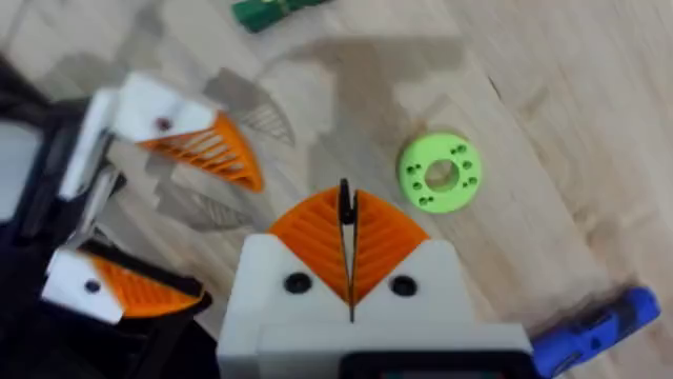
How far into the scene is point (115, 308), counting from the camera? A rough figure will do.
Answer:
11 in
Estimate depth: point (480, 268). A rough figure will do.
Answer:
19 in
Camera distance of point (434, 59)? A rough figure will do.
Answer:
16 in
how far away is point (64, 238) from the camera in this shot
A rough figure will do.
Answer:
10 in
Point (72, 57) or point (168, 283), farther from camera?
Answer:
point (72, 57)
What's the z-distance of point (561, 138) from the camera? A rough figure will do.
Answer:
17 in
